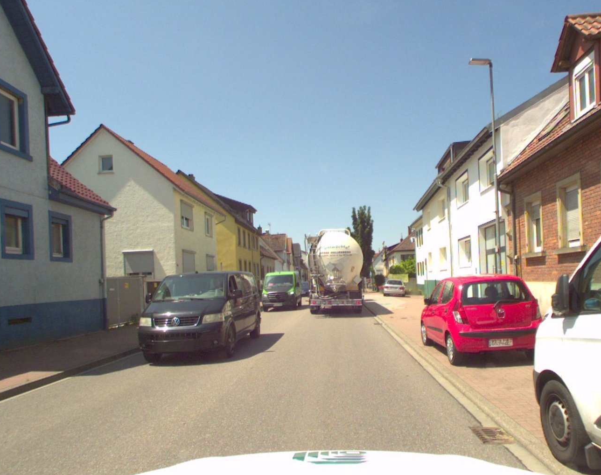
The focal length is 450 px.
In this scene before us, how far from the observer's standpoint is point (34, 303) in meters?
12.8

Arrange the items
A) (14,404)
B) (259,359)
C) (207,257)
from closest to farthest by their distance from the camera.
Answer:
(14,404)
(259,359)
(207,257)

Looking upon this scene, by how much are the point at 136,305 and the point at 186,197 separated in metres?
7.71

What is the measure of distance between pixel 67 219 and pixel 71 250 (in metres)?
0.95

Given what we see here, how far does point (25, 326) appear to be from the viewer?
12.4 meters

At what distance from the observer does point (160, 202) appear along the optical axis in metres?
24.5

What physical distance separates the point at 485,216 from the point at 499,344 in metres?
10.7

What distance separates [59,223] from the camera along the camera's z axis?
1438cm

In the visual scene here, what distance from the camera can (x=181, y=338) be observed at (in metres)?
9.41

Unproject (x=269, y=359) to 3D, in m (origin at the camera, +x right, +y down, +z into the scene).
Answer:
(-0.62, 2.45, 9.01)

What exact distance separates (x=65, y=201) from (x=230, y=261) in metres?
24.3

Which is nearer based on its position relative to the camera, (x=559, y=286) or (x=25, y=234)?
(x=559, y=286)

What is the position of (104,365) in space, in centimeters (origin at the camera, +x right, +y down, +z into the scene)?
(-416, 270, 962)

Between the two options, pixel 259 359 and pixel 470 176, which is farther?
pixel 470 176

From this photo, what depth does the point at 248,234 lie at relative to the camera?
43.6 m

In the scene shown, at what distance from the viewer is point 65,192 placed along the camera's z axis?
14062 millimetres

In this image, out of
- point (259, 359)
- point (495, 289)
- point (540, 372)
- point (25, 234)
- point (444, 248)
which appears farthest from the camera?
point (444, 248)

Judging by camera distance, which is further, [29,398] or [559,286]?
[29,398]

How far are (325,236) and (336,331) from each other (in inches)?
262

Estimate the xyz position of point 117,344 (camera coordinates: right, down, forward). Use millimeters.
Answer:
(-4948, 2892, 12311)

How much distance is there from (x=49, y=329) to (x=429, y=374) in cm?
1118

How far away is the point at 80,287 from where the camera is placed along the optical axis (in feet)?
49.5

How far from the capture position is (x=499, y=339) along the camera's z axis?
23.3 ft
